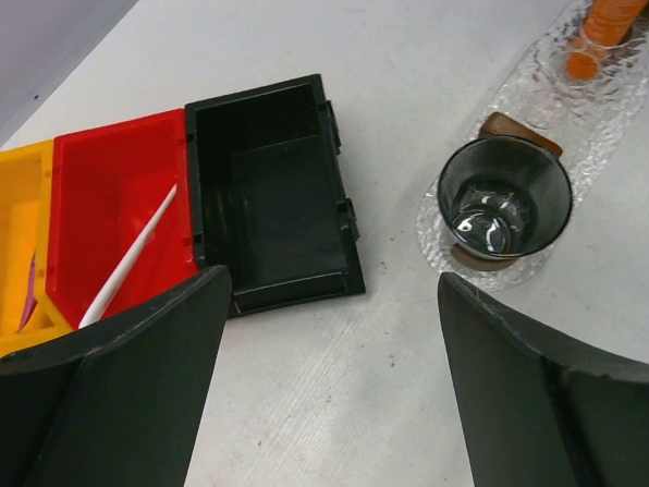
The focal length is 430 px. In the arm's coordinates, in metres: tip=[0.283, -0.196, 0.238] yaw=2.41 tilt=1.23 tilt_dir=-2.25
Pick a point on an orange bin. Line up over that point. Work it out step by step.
Orange bin: at (25, 166)
Spot straight below the gripper: (377, 341)
Error right in the image ~ -0.313 m
Error up in the image ~ 0.146 m
Image right, in the arm's axes = (cos(yaw), sin(yaw)) = (cos(2.41), sin(2.41)) = (-0.744, 0.668)
Image up, in the arm's axes = (-sin(yaw), cos(yaw)) = (-0.668, -0.744)
Move = error right * image right + error up * image up = -0.313 * (-0.744, 0.668) + 0.146 * (-0.668, -0.744) = (0.135, -0.318) m
Goal = tip + move = (0.283, -0.196) + (0.135, -0.318) = (0.418, -0.514) m
Distance to move = sqrt(0.135**2 + (-0.318)**2) = 0.345 m
Already lined up (within 0.02 m)? 0.345 >= 0.02, so no
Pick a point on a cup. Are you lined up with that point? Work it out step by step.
Cup: at (504, 187)
Spot straight below the gripper: (377, 341)
Error right in the image ~ 0.100 m
Error up in the image ~ 0.104 m
Image right, in the arm's axes = (cos(yaw), sin(yaw)) = (cos(2.41), sin(2.41)) = (-0.744, 0.668)
Image up, in the arm's axes = (-sin(yaw), cos(yaw)) = (-0.668, -0.744)
Move = error right * image right + error up * image up = 0.100 * (-0.744, 0.668) + 0.104 * (-0.668, -0.744) = (-0.144, -0.011) m
Goal = tip + move = (0.283, -0.196) + (-0.144, -0.011) = (0.139, -0.207) m
Distance to move = sqrt((-0.144)**2 + (-0.011)**2) = 0.144 m
Lined up (within 0.02 m)? 0.144 >= 0.02, so no
